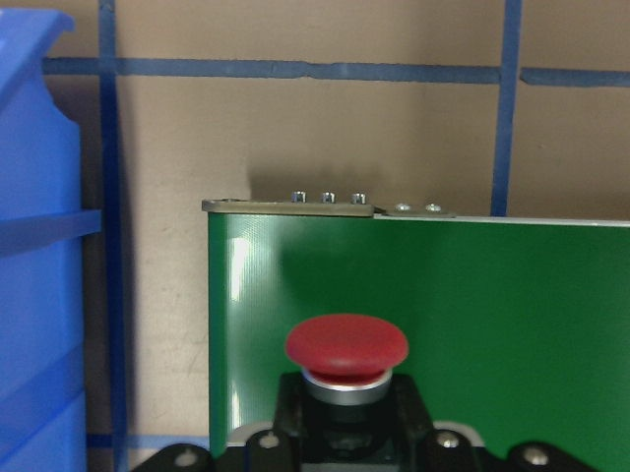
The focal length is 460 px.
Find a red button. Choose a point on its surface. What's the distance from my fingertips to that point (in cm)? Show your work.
Where the fingertips would meet: pixel (353, 401), depth ≈ 16.0 cm
Red button: pixel (345, 348), depth ≈ 14.7 cm
Ahead = object depth − fingertip depth = 14.7 − 16.0 = -1.3 cm
Right of the fingertips ≈ -0.4 cm
Down from the fingertips ≈ -2.2 cm
Straight-line distance = √(ahead² + right² + down²) = √((-1.3)² + (-0.4)² + (-2.2)²) = 2.6 cm
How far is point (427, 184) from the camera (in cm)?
28.1
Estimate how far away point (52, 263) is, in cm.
24.9
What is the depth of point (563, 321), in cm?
22.4
